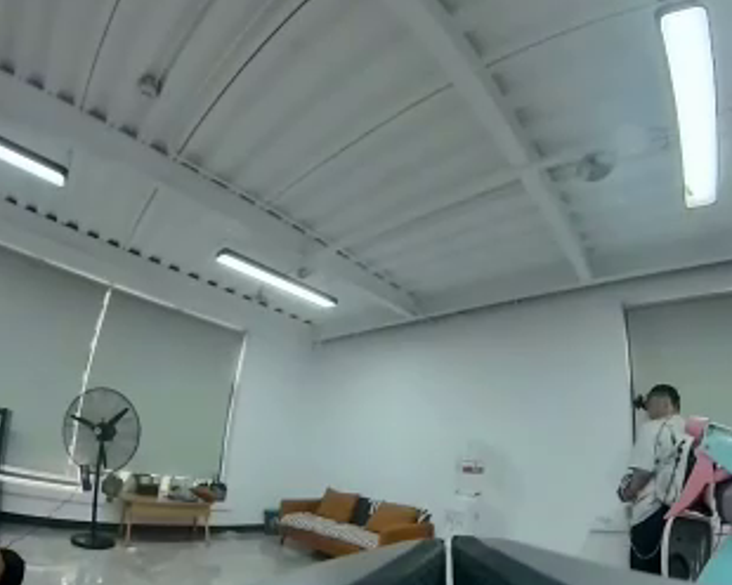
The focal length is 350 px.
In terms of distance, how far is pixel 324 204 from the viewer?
265.1cm

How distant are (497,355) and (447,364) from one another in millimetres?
539

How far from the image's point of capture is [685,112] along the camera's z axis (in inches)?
40.57

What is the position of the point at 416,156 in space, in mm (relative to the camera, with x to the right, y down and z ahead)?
(282, -818, 2101)

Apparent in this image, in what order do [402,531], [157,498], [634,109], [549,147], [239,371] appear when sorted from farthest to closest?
[239,371], [157,498], [402,531], [549,147], [634,109]

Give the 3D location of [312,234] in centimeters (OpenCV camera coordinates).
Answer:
(-44.5, -48.3, 304.0)

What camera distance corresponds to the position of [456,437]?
3.036 metres

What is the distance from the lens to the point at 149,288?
382.1 cm

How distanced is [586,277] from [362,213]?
1.815 metres

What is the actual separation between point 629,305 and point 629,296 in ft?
0.264

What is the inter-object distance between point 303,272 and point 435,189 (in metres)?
1.694

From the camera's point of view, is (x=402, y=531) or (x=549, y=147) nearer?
(x=549, y=147)

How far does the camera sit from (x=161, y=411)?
3.626 meters

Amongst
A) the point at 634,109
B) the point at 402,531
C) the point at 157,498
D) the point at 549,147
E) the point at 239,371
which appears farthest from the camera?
the point at 239,371

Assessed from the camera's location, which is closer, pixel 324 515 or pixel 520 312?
pixel 520 312

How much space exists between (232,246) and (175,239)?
0.591 meters

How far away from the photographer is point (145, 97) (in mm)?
1843

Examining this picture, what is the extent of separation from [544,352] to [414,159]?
6.358ft

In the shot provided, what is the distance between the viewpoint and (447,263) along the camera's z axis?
3.095 meters

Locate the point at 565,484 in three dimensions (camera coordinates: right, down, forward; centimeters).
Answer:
(152.4, 148.5, 221.7)

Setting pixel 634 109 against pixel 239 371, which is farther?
pixel 239 371

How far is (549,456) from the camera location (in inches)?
94.51

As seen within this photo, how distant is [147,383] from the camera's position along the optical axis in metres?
3.620
